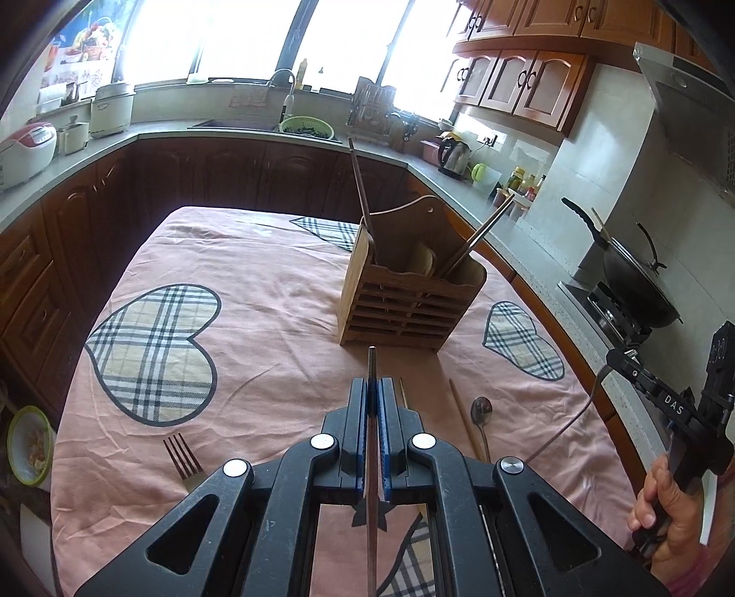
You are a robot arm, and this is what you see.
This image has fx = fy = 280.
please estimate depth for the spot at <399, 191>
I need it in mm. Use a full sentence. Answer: From the viewpoint of this photo, the spot at <399, 191> is 1428 mm away.
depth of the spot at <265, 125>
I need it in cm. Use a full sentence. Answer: From the lens, the spot at <265, 125> is about 132 cm away.
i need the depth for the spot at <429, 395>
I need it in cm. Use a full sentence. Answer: Along the camera's viewing axis, the spot at <429, 395> is 34 cm out.
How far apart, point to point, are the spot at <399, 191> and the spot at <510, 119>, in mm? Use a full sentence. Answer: The estimated distance from the spot at <510, 119> to the spot at <399, 191> is 773 mm.
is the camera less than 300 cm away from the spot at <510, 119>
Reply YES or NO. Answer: YES.
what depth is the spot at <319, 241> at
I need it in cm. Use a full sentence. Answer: The estimated depth of the spot at <319, 241> from the camera is 54 cm.
